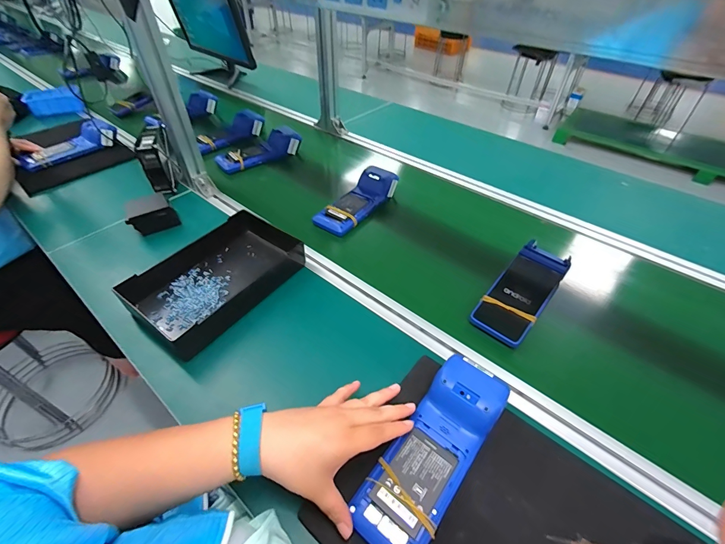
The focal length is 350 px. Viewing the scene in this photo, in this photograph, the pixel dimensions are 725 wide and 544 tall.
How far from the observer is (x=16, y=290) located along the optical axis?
0.784 meters

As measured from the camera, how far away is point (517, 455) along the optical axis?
38.6 cm

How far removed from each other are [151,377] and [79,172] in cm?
67.1

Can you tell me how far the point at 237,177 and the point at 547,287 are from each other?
2.376 feet

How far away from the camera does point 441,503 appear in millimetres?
355

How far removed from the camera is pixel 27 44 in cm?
187.3

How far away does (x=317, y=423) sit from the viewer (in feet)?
1.177

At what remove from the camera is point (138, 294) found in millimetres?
554

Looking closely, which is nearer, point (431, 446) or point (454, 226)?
point (431, 446)

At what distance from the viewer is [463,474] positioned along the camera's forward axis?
374 mm

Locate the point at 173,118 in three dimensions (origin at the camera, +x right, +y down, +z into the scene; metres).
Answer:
(-0.394, -0.321, 0.724)

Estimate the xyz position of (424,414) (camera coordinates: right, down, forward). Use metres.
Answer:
(0.073, 0.170, 0.414)

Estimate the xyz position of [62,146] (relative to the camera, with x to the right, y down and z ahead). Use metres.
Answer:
(-0.749, -0.313, 0.865)

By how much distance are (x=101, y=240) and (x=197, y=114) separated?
0.662 metres

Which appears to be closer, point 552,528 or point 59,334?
point 552,528

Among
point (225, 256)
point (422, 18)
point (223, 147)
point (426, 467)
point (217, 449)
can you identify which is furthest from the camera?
point (223, 147)

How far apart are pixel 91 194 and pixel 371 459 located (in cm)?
88.1

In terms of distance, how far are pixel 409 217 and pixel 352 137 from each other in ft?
1.472

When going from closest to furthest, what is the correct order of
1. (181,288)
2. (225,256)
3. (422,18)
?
1. (422,18)
2. (181,288)
3. (225,256)

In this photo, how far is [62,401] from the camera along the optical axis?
130.1 centimetres

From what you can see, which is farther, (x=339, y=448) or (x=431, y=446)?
(x=431, y=446)

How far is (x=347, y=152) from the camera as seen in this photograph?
1158 millimetres

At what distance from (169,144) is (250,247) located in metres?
0.331
